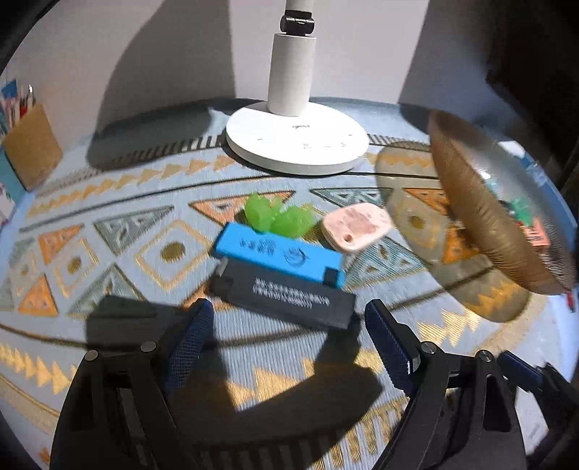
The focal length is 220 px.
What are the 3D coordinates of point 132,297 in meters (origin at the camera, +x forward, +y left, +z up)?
(0.115, 0.099, -0.036)

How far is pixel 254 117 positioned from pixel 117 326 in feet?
0.766

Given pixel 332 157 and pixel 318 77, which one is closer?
pixel 332 157

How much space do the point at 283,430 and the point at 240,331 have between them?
2.39 inches

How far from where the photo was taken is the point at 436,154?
15.4 centimetres

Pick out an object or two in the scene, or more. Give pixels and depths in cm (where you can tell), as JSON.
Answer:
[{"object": "ribbed brown glass bowl", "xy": [481, 217]}, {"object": "black block", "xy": [286, 300], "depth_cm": 11.4}, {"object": "white lamp", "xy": [295, 141], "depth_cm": 19.4}, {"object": "patterned cloth", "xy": [109, 253], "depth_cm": 12.9}, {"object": "bright blue block", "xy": [279, 255], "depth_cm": 12.9}]

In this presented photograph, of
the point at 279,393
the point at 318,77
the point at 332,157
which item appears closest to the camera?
the point at 279,393

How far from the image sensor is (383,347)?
8.5 cm

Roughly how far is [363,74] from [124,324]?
399mm

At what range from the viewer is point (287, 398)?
94mm

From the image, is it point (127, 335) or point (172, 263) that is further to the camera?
point (172, 263)

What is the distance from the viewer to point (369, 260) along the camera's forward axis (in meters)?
0.147

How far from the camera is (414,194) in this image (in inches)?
7.67

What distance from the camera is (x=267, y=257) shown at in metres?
0.127

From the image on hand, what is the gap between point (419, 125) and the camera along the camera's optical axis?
305 mm

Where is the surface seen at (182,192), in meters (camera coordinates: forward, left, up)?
(0.169, 0.087, 0.041)

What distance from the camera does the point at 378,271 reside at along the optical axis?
14.2cm

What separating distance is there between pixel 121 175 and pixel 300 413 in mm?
256
